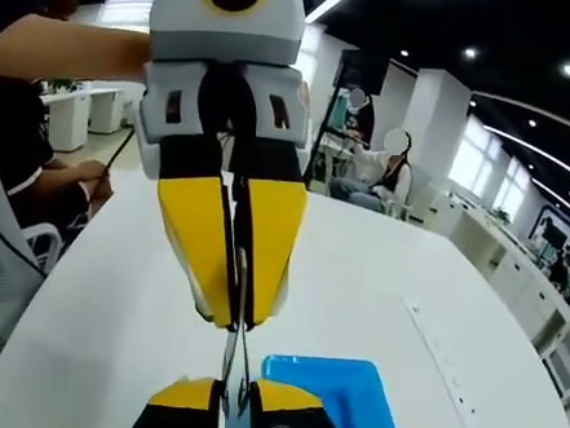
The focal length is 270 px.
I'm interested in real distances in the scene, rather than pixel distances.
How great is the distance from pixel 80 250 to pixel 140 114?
1.050 feet

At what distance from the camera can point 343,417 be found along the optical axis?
0.730 ft

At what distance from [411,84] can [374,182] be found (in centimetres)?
304.4

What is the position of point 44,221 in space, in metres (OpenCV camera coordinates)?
(-0.668, -0.008, 0.554)

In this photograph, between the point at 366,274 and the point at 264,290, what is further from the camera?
the point at 366,274

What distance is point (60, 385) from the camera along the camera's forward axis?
142 millimetres

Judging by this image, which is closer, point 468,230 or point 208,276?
point 208,276

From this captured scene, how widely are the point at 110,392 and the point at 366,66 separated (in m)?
2.060

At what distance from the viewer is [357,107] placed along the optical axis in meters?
1.836

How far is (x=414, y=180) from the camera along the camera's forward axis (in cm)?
216.6

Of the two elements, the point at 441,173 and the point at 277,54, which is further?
the point at 441,173

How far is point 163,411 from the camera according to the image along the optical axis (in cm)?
6.2

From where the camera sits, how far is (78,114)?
2.436 m

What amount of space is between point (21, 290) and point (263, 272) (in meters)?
0.337

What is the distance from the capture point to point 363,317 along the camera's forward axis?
0.391 m

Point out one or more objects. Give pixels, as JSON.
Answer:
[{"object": "tweezers", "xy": [244, 357]}]

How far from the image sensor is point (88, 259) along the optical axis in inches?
11.70

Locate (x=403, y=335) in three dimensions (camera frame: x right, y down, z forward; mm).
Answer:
(200, 184, 382)
